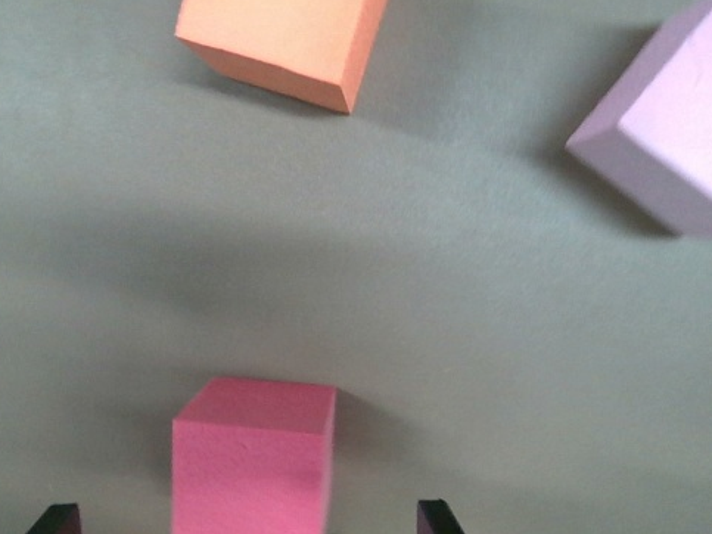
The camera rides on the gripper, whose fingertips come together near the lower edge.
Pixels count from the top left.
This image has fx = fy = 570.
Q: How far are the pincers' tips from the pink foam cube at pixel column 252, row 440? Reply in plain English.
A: Close to 4.6 centimeters.
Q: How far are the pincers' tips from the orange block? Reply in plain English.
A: Close to 15.7 centimeters.
